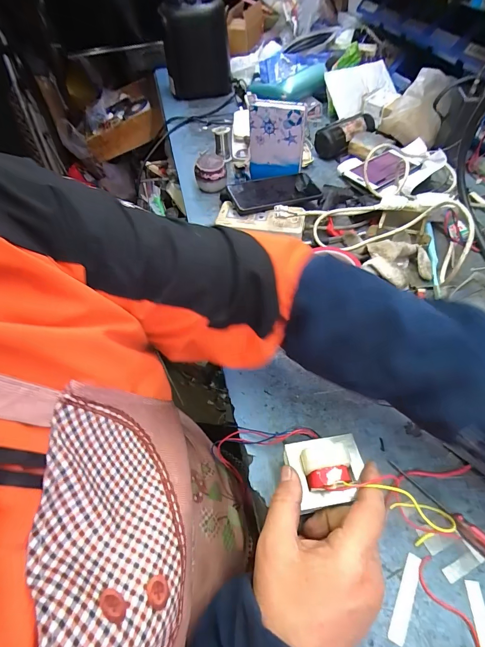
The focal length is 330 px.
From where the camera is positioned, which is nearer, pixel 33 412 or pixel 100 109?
pixel 33 412

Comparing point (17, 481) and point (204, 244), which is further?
point (204, 244)

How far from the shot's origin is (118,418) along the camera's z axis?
237mm

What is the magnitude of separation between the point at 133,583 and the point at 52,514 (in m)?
0.06

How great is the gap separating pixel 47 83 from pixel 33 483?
6.849 feet

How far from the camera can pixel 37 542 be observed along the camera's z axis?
6.66 inches

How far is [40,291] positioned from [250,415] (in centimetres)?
26.7

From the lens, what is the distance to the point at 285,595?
0.748 ft

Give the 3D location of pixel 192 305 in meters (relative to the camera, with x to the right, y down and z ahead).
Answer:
(-0.039, -0.014, 0.256)

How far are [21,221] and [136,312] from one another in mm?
91

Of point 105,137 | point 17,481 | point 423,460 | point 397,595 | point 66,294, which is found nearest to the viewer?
point 17,481

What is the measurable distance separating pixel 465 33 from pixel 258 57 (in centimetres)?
63.2

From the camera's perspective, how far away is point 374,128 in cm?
76.3

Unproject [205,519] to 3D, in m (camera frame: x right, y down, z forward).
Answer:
(-0.037, 0.197, 0.330)

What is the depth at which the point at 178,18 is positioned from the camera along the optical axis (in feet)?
2.48

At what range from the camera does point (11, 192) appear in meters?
0.17

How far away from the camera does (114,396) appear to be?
23.2cm

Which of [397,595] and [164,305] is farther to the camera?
[397,595]

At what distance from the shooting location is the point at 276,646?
21.4 cm

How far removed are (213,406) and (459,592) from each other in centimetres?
103.1

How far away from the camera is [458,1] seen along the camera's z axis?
0.59 meters

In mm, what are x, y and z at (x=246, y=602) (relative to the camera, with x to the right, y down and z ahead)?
(3, 202, 239)

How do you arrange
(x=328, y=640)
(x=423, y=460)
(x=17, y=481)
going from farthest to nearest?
(x=423, y=460) > (x=328, y=640) > (x=17, y=481)
